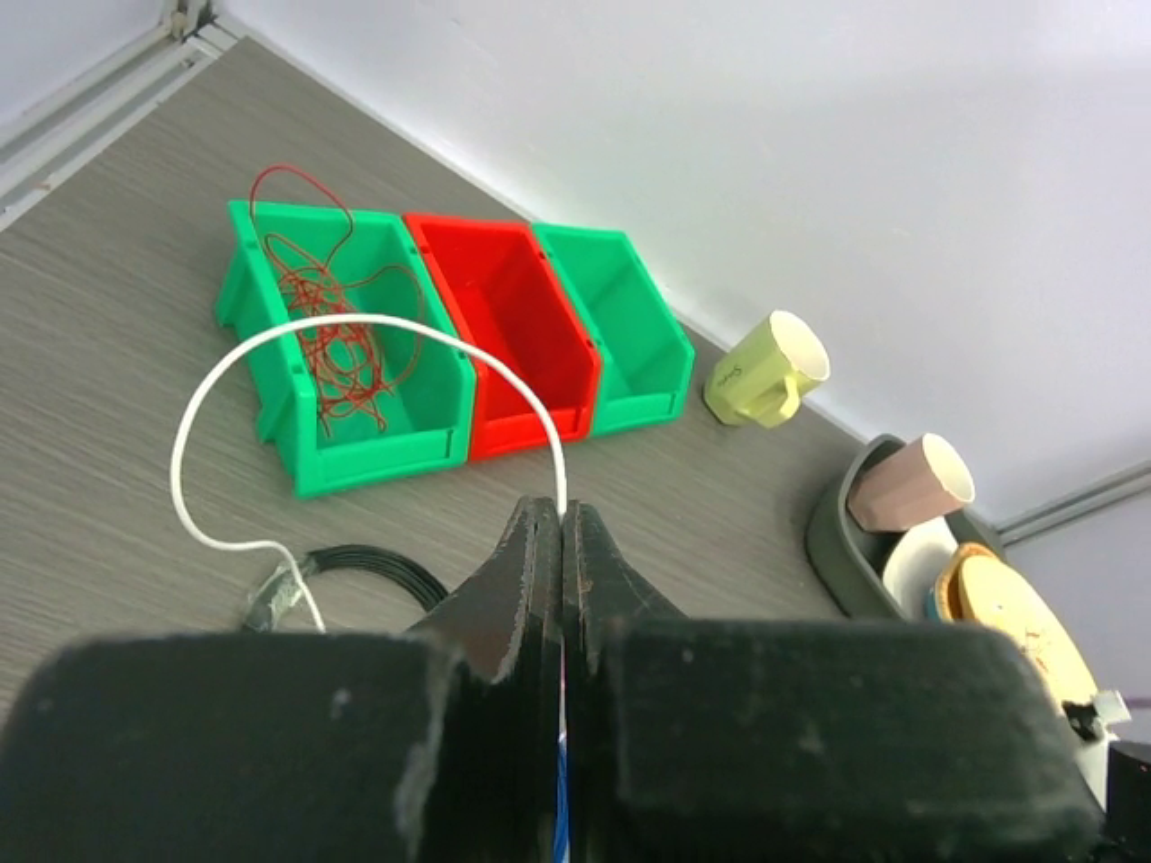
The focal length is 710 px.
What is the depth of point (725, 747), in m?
0.031
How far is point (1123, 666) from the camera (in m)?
0.831
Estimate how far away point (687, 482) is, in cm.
66.3
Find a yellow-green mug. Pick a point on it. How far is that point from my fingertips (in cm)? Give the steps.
Where the fingertips would meet: at (561, 522), depth ≈ 14.9 cm
Yellow-green mug: at (761, 382), depth ≈ 67.9 cm
Forward = object depth - fingertip depth = 67.9 - 14.9 = 53.0 cm
Right of the fingertips ≈ 18.1 cm
Down from the fingertips ≈ -7.0 cm
Distance = sqrt(forward^2 + right^2 + down^2) = sqrt(53.0^2 + 18.1^2 + (-7.0)^2) = 56.4 cm
